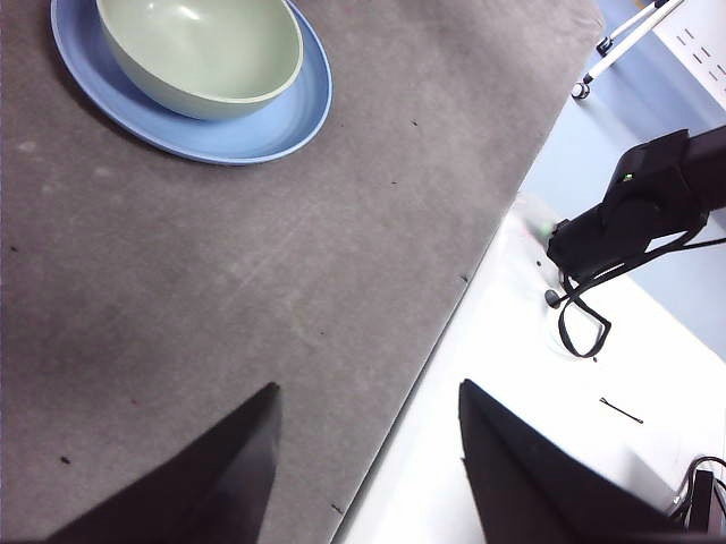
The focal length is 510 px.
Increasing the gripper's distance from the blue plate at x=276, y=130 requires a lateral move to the right.
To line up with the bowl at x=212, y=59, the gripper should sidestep left.
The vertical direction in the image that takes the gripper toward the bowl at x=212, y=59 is up.
